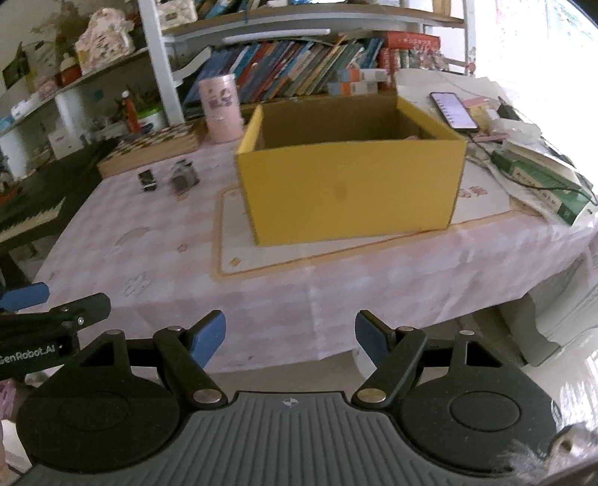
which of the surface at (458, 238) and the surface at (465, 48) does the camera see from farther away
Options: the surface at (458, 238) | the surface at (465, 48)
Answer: the surface at (465, 48)
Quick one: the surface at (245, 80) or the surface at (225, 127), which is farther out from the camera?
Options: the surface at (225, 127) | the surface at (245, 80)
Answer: the surface at (245, 80)
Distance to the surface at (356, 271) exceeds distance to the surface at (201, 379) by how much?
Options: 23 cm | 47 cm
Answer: 23 cm
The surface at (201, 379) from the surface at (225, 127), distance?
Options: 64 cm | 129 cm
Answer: 64 cm
